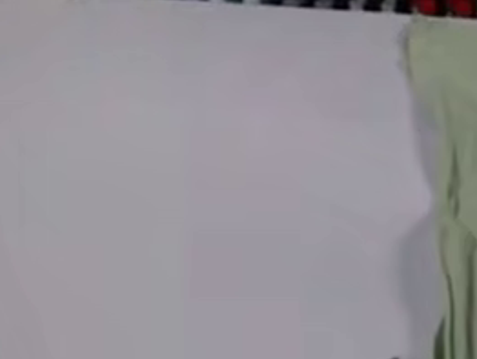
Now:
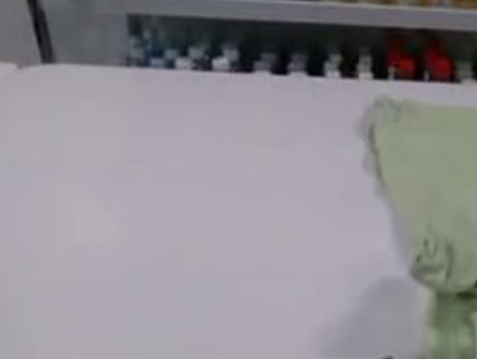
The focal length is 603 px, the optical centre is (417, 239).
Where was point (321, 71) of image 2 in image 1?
[347, 9]
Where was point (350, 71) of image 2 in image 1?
[375, 10]
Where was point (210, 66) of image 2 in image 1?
[242, 2]
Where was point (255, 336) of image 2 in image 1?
[253, 205]
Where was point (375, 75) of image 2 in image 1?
[400, 12]
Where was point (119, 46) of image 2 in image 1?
out of view
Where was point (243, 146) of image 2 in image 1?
[255, 66]
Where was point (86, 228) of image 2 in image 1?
[126, 125]
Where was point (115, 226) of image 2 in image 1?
[149, 125]
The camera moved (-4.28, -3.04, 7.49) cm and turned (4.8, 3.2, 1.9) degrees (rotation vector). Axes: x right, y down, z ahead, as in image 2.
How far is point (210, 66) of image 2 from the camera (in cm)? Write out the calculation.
In image 1: (242, 2)
Lens distortion: small
Corrected for the turn = (242, 2) rotated by (-4.8, -3.2, -1.9) degrees = (204, 61)
Shift in x = 204 - 210 = -6 px, too small to triangulate
Depth: about 124.6 cm
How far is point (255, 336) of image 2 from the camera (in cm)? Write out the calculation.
In image 1: (253, 205)
Lens distortion: small
Corrected for the turn = (253, 205) rotated by (-4.8, -3.2, -1.9) degrees = (216, 262)
Shift in y = 262 - 336 = -74 px
Pixels from centre = 262 - 239 = 23 px
Depth = (focal length * move down - pixels from centre * move ahead) / shift = (603 * (-3.04) - 23 * 7.49) / (-74) = (-1833.12 - 172.27) / (-74) = -2005.39 / (-74) = 27.1 cm
